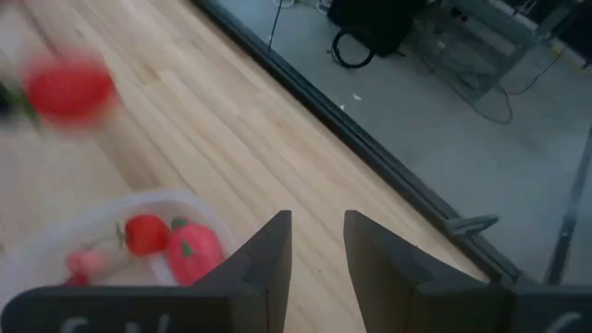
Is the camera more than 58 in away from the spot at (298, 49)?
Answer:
Yep
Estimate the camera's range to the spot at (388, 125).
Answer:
It's about 1.928 m away.
